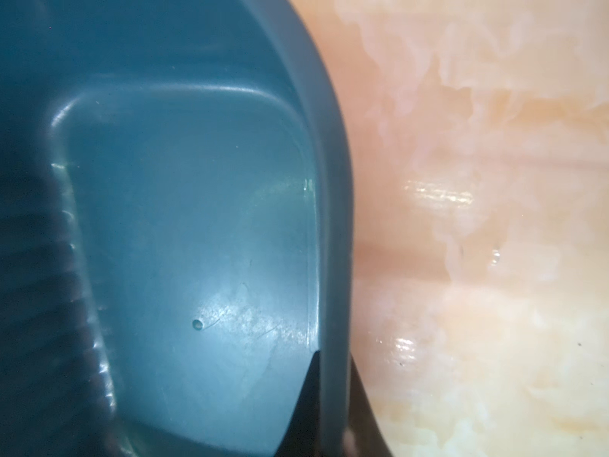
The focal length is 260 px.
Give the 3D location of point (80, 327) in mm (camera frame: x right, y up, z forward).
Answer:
(-118, -49, 152)

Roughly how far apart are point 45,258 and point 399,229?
16.6 cm

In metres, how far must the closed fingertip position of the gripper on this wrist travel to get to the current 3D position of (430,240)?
0.062

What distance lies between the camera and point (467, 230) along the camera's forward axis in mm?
100

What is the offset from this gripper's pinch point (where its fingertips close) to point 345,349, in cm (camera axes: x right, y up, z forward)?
(0.1, 2.1, -3.6)

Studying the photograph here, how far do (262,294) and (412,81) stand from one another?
4.21 inches

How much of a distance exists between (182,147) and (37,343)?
0.378 ft

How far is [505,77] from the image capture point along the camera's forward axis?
0.273 ft

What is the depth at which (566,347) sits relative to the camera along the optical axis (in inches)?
3.99

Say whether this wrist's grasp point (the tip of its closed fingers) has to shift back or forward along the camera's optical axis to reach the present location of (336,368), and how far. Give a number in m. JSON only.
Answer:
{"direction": "back", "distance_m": 0.035}

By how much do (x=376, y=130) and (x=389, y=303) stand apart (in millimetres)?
73

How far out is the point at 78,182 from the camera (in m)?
0.131

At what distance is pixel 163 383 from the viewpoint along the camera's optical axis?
0.157 metres

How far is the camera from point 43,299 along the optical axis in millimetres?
139

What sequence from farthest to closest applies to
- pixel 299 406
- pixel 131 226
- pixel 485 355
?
pixel 131 226 > pixel 485 355 > pixel 299 406

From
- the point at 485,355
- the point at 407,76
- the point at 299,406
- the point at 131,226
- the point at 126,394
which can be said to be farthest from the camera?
the point at 126,394

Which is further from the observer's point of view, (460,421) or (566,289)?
(460,421)

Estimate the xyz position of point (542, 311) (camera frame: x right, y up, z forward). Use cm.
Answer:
(10.2, -3.3, 10.0)

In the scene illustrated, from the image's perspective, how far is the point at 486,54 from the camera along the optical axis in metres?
0.083

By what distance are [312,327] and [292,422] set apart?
59 millimetres

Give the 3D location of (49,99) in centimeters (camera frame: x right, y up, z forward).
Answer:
(-10.5, 5.1, 11.7)

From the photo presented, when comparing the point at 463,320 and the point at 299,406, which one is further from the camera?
the point at 463,320

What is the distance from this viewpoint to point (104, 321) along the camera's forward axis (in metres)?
0.155

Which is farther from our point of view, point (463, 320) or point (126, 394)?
point (126, 394)

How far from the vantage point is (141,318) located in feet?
0.487

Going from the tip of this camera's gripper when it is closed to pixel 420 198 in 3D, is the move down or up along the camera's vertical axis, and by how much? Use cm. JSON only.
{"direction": "up", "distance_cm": 5.9}

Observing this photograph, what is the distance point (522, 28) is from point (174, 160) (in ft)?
0.466
